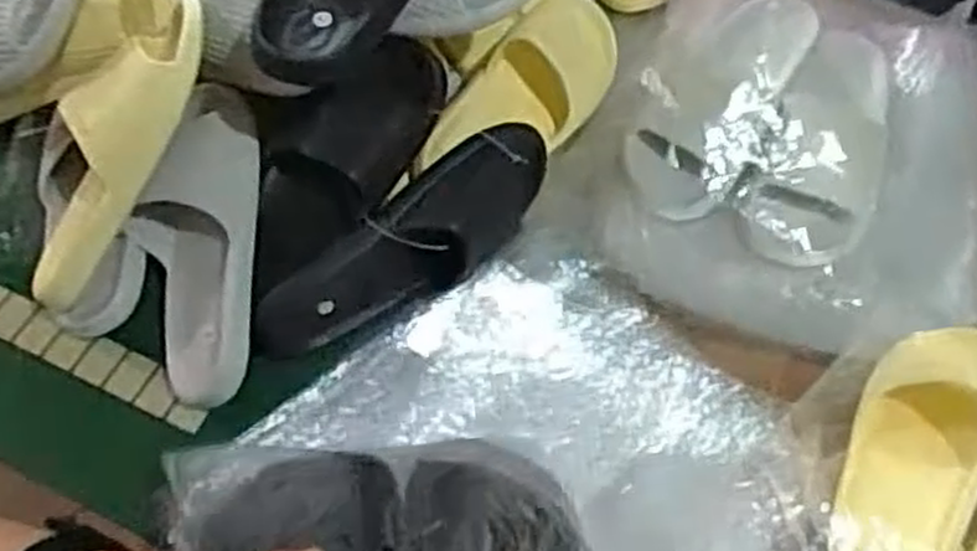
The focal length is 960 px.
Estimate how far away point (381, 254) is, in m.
0.738
